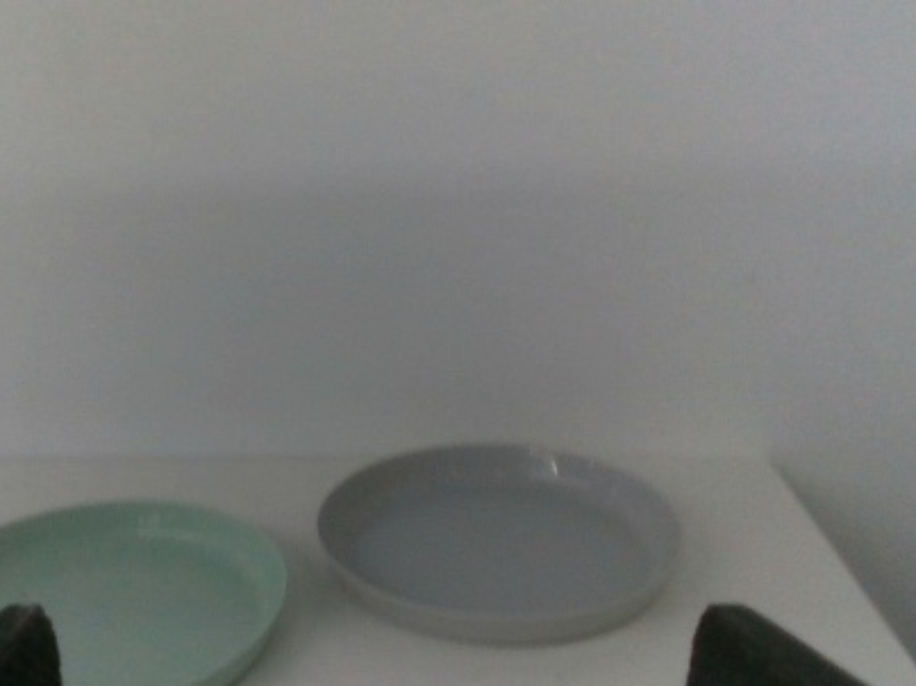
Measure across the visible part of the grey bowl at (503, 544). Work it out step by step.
True size ≈ 18.1 cm
Edge pixels: (323, 544), (678, 544)
Size in the image = 678 − 323 = 355 px
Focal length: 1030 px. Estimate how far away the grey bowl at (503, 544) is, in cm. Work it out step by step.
Distance = focal length × true size ÷ size in the image = 1030 × 18.1 ÷ 355 = 52.5 cm
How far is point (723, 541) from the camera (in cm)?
54.6
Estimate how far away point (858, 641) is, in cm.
46.2
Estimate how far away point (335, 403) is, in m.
0.649
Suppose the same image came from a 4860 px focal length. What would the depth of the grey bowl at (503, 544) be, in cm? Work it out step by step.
Distance = focal length × true size ÷ size in the image = 4860 × 18.1 ÷ 355 = 247.8 cm
